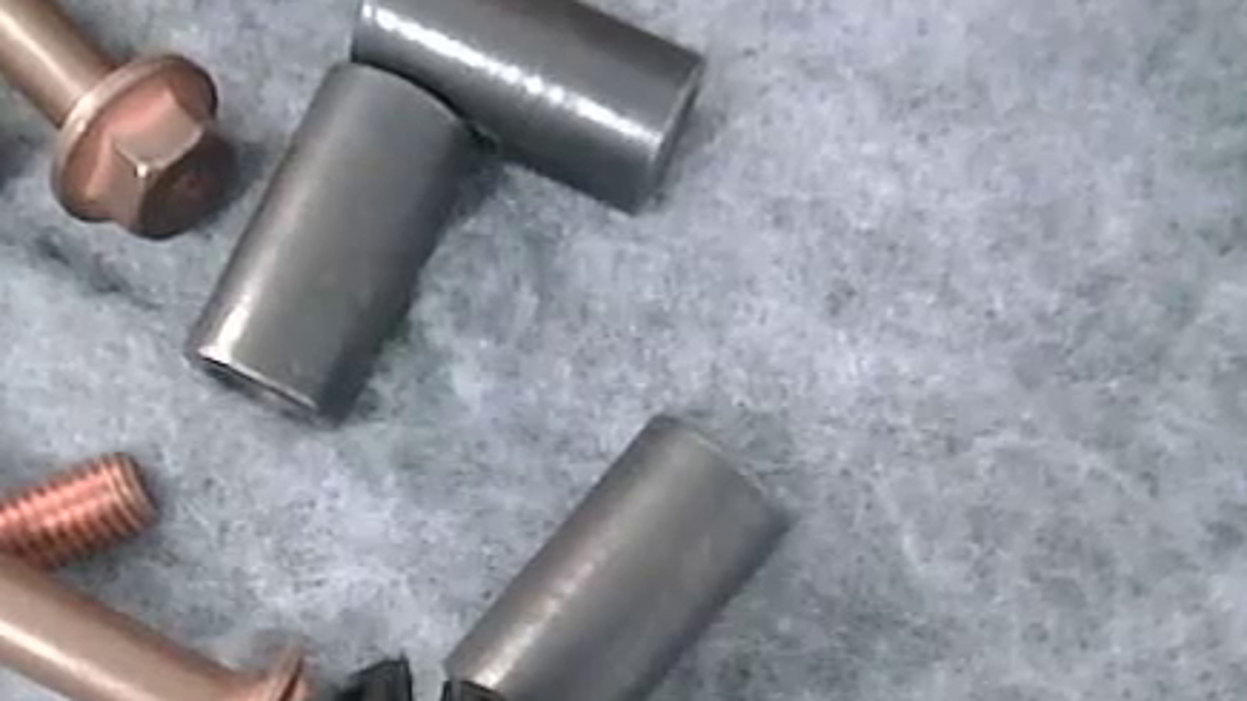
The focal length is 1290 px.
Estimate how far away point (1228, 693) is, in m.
0.138
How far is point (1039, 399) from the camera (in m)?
0.142
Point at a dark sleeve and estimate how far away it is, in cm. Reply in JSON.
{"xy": [619, 579], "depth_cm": 13.3}
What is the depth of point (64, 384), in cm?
15.0
